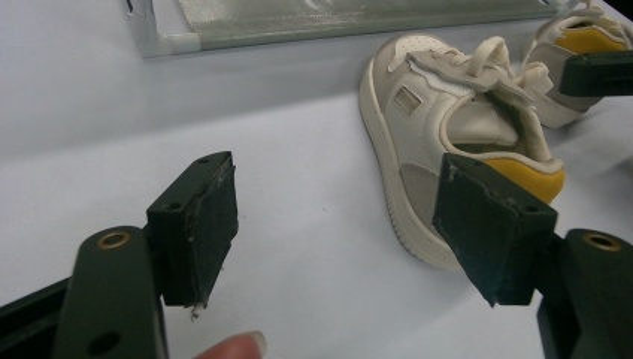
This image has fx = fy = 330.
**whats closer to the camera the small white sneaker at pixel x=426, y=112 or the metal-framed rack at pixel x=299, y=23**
the small white sneaker

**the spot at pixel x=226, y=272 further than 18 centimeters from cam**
no

